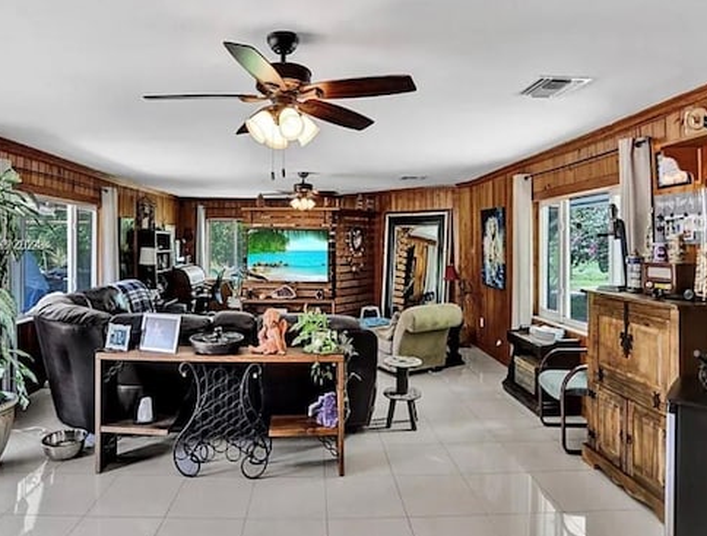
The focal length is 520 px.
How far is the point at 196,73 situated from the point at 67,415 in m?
2.88

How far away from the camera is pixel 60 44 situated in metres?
2.29

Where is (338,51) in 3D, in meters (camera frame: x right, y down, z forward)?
(-0.08, -1.05, 2.45)

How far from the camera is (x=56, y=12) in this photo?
6.47ft

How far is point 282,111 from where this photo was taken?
238 cm

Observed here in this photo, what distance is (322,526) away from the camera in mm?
2743

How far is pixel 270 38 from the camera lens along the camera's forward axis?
7.31 ft

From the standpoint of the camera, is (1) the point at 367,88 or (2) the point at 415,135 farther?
(2) the point at 415,135

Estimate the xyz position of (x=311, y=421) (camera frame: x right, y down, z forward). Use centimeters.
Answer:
(-29, 103, 353)

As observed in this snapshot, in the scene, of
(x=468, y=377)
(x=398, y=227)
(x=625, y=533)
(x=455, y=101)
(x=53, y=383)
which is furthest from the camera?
(x=398, y=227)

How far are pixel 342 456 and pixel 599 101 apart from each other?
283 cm

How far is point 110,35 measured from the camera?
87.0 inches

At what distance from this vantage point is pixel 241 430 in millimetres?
3641

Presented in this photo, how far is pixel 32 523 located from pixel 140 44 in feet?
8.28

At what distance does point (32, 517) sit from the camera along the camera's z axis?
108 inches

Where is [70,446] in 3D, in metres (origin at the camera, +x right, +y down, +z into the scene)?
(-1.96, 1.23, 3.50)

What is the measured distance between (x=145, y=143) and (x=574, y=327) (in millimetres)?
4446

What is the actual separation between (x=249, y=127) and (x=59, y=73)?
119 centimetres

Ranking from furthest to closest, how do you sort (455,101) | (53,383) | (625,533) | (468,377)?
1. (468,377)
2. (53,383)
3. (455,101)
4. (625,533)

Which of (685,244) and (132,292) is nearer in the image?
(685,244)

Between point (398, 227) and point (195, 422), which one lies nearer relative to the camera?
point (195, 422)

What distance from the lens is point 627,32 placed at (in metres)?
2.32

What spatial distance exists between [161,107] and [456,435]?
10.7 feet
